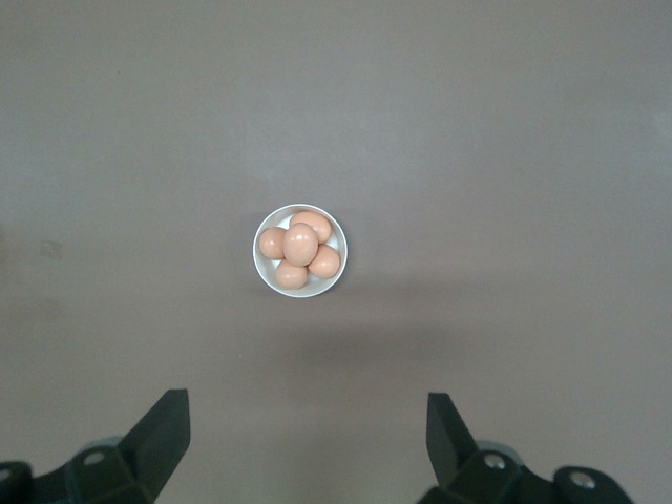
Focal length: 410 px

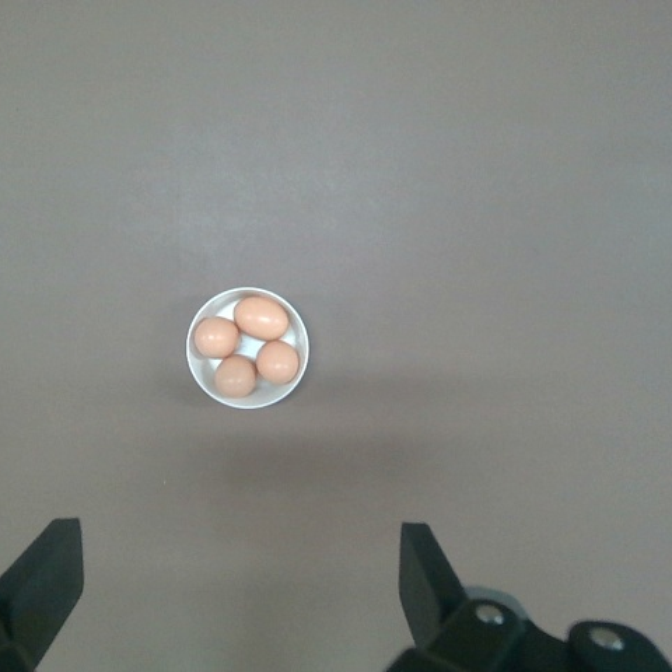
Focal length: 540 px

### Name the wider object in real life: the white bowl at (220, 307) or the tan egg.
The white bowl.

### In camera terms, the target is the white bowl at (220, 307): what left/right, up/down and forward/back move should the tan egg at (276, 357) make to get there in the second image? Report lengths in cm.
Left 5.7 centimetres; up 5.0 centimetres; forward 2.2 centimetres.

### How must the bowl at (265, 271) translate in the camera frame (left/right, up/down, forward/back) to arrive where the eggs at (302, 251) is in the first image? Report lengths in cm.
Right 4.9 centimetres; up 2.6 centimetres; back 2.1 centimetres.

